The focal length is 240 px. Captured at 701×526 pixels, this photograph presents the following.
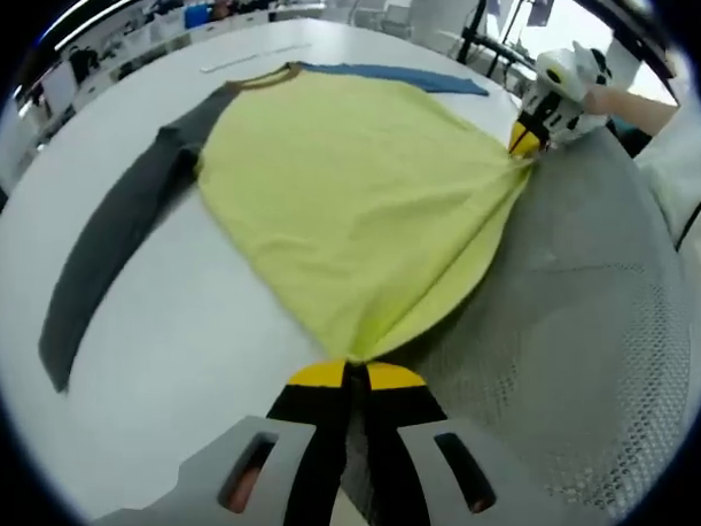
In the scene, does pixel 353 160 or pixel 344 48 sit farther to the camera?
pixel 344 48

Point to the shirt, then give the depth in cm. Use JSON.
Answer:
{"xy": [356, 195], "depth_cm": 19.1}

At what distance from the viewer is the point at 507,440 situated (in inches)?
4.35

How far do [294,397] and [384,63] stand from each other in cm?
57.3

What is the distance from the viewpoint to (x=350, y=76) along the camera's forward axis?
12.49 inches

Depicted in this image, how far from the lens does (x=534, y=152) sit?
232 millimetres

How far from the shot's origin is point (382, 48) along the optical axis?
471 mm

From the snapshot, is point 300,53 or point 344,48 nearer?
point 300,53

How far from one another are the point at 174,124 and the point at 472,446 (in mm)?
388

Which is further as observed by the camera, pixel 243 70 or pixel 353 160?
pixel 243 70

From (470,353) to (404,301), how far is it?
0.196 feet

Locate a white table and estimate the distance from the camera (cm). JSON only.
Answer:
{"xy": [184, 333], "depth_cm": 12.6}

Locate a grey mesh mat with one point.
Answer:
(574, 322)

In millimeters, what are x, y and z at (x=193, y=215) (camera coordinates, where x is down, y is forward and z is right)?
(-38, 166, -128)

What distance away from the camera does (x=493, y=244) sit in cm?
17.8

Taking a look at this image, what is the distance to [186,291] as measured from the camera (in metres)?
0.14

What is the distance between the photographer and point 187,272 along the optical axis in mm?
145

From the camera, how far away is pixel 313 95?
26.8 centimetres

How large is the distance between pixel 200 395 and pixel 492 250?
23.4 centimetres

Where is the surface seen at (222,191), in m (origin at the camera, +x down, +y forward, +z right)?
(-0.059, 0.177, -0.107)
